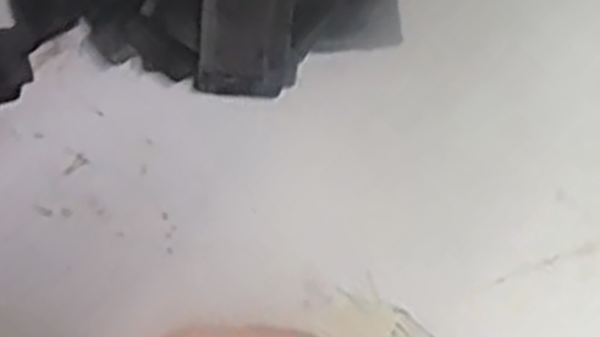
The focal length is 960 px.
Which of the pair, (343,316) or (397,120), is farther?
(397,120)

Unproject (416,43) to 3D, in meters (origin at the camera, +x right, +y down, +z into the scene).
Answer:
(0.068, -0.073, 0.554)

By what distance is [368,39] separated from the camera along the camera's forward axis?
55.1 cm

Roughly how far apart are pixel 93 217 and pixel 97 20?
11.8 centimetres

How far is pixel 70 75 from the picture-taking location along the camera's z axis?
56.1 cm

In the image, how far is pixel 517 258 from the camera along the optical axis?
496 millimetres

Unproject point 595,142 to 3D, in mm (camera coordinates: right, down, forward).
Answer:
(167, -15, 526)

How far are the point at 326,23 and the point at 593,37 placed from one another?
16.3cm

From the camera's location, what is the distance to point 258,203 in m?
0.518

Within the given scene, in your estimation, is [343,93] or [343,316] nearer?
[343,316]

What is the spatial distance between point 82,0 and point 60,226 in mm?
126

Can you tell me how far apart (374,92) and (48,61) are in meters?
0.186

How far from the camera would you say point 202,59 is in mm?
526

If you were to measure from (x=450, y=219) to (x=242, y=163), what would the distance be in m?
0.117

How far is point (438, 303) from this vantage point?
0.487 meters

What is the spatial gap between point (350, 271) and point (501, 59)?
0.159m

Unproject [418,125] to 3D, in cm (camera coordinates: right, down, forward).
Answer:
(6.7, -2.4, 53.3)

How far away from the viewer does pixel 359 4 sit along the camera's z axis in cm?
55.0

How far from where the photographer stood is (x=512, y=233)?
0.503 m

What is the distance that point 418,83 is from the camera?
54.4 centimetres

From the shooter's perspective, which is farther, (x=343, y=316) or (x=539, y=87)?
(x=539, y=87)
